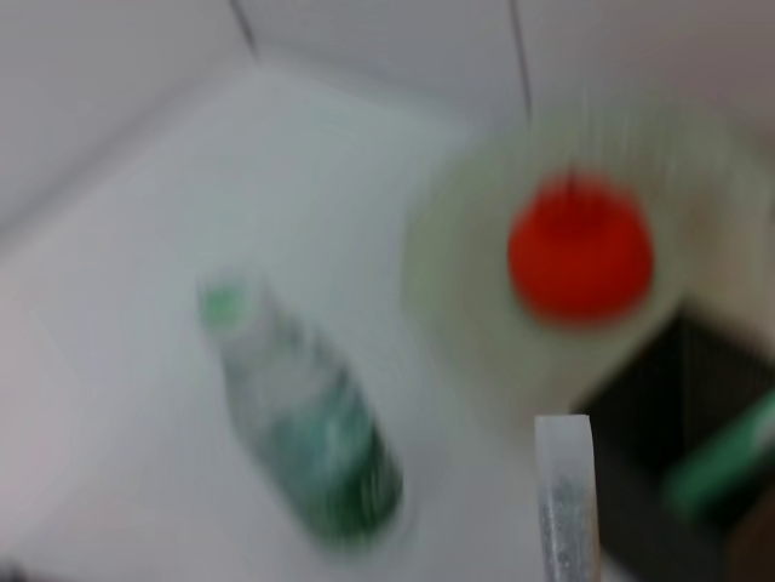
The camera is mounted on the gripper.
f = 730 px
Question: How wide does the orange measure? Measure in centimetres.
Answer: 8.7 cm

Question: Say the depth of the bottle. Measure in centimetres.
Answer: Around 32.6 cm.

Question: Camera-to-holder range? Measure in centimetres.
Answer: The depth is 35.2 cm.

